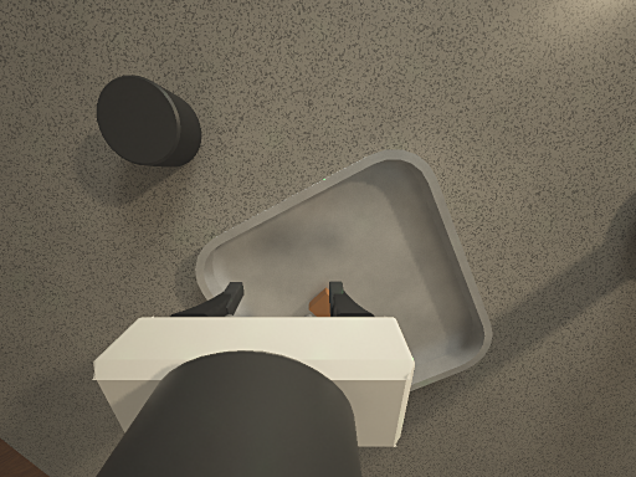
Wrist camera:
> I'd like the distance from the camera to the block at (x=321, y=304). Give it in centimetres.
19.4 centimetres
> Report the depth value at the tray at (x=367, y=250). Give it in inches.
7.6 inches
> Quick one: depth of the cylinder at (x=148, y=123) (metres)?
0.143 metres
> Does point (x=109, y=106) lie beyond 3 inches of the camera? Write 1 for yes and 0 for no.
1
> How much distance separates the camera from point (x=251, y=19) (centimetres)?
15.4 centimetres
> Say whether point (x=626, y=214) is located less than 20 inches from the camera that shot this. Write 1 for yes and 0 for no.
1
